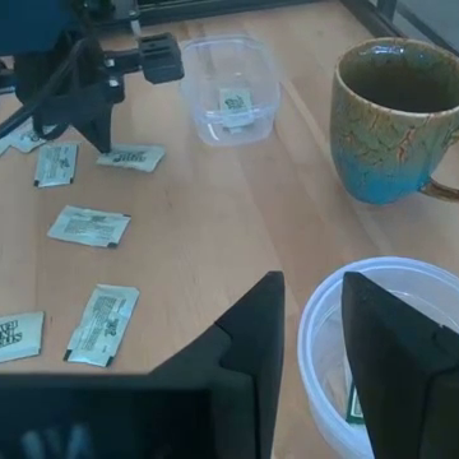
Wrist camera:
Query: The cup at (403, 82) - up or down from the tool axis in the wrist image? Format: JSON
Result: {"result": "up"}
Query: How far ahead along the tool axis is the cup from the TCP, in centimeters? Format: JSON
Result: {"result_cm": 26.6}
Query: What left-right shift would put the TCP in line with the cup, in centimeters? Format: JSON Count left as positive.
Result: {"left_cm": -9.8}
